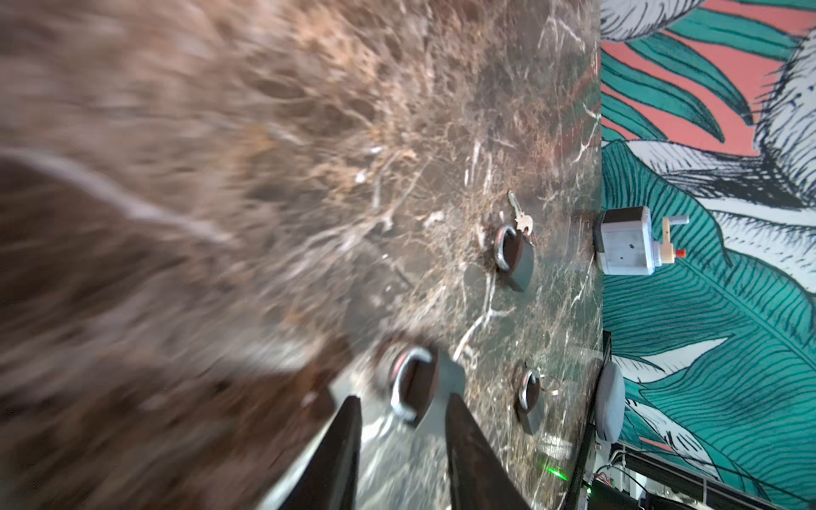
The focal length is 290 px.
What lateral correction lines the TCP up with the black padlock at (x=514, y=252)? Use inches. Right: 3.0 inches
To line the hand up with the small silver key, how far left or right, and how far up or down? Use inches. Right: 3.6 inches, then up: 0.4 inches
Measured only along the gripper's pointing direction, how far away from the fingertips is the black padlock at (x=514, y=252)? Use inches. 4.0 inches
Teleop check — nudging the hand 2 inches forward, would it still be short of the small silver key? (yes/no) Yes
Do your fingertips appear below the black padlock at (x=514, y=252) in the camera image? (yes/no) Yes
